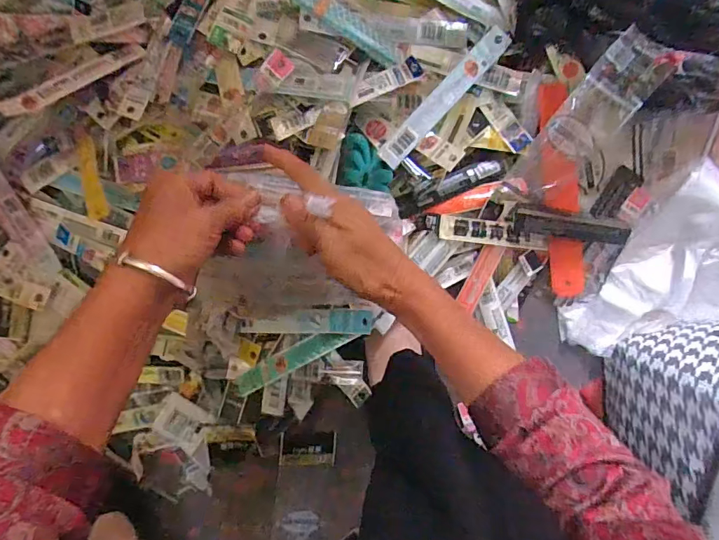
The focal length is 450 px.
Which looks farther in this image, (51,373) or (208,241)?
(208,241)

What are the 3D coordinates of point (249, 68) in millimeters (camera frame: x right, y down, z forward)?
(-118, -215, 483)

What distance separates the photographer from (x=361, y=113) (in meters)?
0.49

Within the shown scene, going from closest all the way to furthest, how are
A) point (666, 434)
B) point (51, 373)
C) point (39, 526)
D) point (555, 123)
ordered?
point (39, 526) < point (51, 373) < point (666, 434) < point (555, 123)

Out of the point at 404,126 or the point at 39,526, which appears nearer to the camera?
the point at 39,526

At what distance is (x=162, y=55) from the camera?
1.604 feet

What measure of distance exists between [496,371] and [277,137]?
315mm

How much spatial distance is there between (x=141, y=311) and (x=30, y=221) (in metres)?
0.34

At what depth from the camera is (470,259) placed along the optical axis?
0.52 meters

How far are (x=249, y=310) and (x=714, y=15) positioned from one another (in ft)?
1.79

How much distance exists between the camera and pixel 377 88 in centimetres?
45.8

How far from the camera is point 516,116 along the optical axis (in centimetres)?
48.9

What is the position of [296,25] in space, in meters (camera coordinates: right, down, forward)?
(-0.067, -0.257, 0.477)

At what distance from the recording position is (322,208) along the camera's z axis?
308mm

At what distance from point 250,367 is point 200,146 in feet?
0.79

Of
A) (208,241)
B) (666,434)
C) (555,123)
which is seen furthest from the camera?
(555,123)

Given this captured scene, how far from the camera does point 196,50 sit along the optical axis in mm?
483

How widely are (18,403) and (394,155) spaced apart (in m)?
0.37

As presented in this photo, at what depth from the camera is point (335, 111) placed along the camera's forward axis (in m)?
0.43

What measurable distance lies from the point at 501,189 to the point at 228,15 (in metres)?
0.34

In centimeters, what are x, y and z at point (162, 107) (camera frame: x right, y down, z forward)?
(-21.5, -17.7, 49.4)

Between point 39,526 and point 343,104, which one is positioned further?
point 343,104

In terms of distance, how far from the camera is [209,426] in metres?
0.53
